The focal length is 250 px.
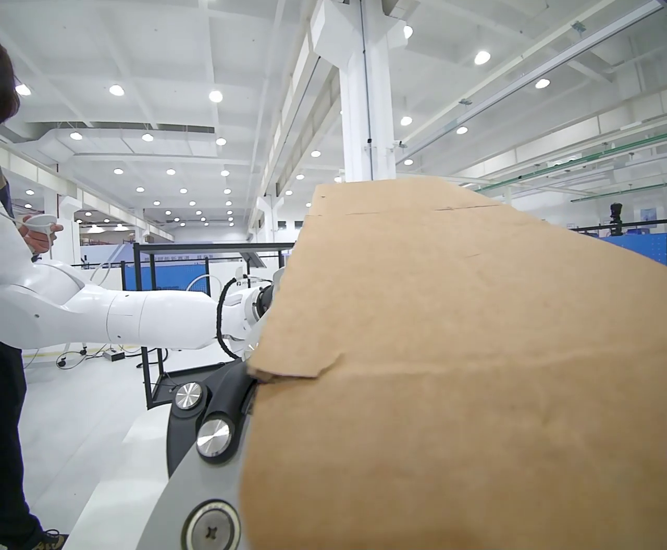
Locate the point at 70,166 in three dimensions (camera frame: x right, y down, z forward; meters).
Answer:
(-3.825, -1.746, 3.906)

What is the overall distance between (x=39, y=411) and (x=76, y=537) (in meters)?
2.239

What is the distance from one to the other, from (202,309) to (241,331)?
0.273 feet

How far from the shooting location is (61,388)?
2.008 m

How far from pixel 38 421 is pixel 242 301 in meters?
2.226

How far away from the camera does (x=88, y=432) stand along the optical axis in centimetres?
146.4

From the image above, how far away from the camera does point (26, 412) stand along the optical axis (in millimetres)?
1643

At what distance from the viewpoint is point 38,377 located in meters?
2.223

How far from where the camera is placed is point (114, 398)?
186.2 cm

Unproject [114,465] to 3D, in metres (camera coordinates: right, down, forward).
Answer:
(-0.281, 0.278, 0.355)

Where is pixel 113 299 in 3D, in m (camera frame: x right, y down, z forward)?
(-0.300, 0.039, 0.388)

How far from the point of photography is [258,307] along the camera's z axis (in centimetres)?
34.2

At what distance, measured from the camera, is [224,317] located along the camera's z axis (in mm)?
376

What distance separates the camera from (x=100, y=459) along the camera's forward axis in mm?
1244

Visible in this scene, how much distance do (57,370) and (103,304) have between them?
3043mm

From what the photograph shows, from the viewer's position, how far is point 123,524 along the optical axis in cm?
26.4
